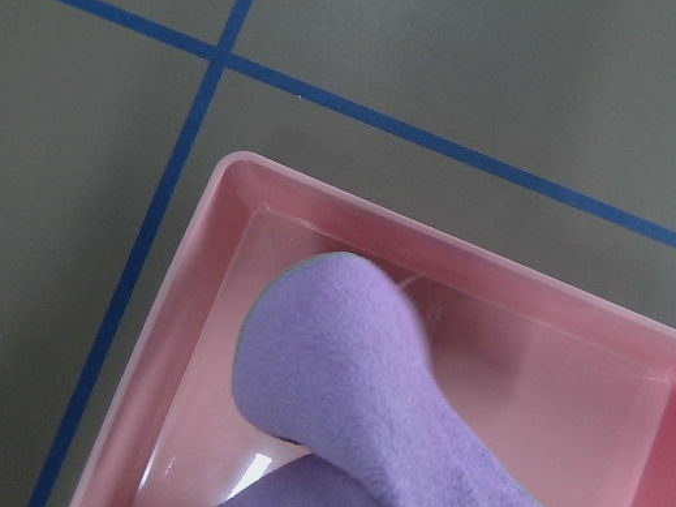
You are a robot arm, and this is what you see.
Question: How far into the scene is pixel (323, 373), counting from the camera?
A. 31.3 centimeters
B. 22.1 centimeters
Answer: B. 22.1 centimeters

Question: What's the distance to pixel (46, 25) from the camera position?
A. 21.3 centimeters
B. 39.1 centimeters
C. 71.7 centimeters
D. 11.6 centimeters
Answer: B. 39.1 centimeters

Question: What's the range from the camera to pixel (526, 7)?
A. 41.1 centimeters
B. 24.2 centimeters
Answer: A. 41.1 centimeters

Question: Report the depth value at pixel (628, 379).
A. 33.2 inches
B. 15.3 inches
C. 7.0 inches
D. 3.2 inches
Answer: B. 15.3 inches

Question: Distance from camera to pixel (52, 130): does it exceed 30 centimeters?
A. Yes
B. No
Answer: A. Yes

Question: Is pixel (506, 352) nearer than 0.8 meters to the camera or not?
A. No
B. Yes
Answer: B. Yes

